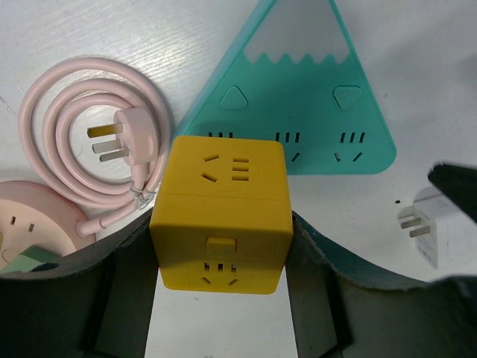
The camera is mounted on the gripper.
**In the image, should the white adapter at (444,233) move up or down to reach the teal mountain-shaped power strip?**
Up

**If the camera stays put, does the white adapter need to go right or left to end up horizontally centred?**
Left

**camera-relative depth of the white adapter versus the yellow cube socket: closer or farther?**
Farther

